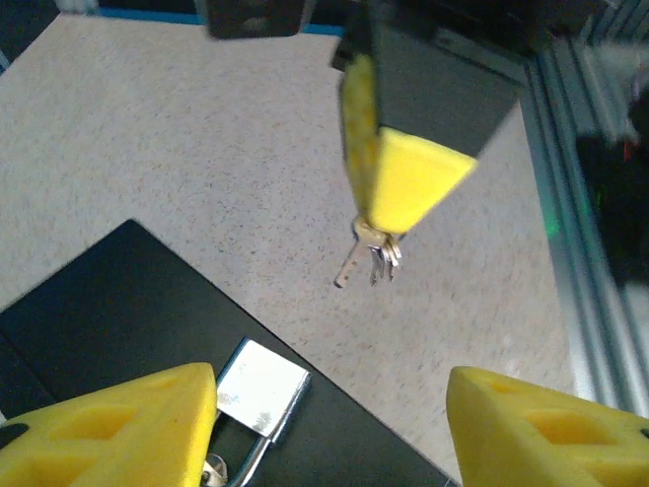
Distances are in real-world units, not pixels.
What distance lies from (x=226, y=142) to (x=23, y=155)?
236 millimetres

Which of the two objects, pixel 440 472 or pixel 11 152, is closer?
pixel 440 472

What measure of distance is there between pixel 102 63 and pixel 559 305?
645mm

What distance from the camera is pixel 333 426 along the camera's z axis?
0.14 meters

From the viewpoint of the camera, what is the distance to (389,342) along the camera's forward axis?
0.34 meters

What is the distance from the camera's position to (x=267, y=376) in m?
0.14

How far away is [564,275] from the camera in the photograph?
0.39 m

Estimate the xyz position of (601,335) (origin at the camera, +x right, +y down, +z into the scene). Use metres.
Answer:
(0.249, 0.083, 0.350)

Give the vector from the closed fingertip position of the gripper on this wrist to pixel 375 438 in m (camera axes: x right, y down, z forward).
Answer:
(0.017, 0.036, 0.047)

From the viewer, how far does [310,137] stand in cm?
47.4

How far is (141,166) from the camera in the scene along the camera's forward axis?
448 millimetres

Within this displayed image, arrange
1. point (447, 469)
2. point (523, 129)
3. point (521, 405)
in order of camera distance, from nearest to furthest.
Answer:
1. point (521, 405)
2. point (447, 469)
3. point (523, 129)

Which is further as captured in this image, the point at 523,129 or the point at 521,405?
the point at 523,129

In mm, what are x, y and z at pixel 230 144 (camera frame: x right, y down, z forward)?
(-111, -117, 468)

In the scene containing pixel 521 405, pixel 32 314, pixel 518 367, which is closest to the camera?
pixel 521 405

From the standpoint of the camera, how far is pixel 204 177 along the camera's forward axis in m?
0.44

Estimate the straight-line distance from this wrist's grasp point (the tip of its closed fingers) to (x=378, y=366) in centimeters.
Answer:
24.9

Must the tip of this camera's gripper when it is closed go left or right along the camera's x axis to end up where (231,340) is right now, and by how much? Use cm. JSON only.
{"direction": "left", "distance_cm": 3.9}

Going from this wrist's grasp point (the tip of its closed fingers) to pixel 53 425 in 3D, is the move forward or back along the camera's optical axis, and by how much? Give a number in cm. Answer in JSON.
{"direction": "back", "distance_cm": 2.9}

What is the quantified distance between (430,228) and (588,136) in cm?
25.1

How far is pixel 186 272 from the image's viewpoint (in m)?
0.18

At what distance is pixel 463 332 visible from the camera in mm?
344

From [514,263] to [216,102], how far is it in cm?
40.1

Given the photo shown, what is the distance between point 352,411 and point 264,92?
465 mm

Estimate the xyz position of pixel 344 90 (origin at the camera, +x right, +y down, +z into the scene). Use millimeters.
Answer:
(8, -65, 169)

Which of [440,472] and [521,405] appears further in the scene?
[440,472]

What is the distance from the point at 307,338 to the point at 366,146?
9.08 inches
